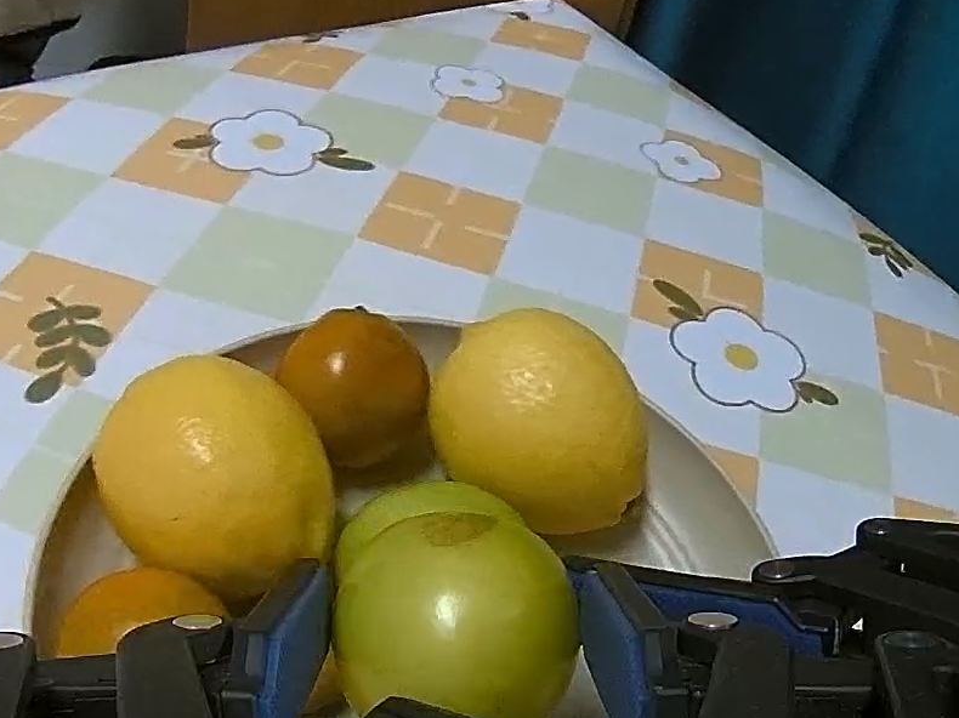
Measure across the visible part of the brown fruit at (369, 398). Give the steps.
Physical size ~ 4.1 cm
Edge pixels: (318, 320), (402, 447)
Size in the image = sqrt((402 - 318)**2 + (447 - 320)**2) = 152 px
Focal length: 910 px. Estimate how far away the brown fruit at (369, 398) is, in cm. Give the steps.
Distance = focal length * physical size / size in the image = 910 * 4.1 / 152 = 24.5 cm
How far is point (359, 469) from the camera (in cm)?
25.8
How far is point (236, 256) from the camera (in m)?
0.328
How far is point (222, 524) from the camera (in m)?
0.195
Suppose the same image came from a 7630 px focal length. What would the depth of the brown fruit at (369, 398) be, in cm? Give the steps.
Distance = focal length * physical size / size in the image = 7630 * 4.1 / 152 = 205.8 cm
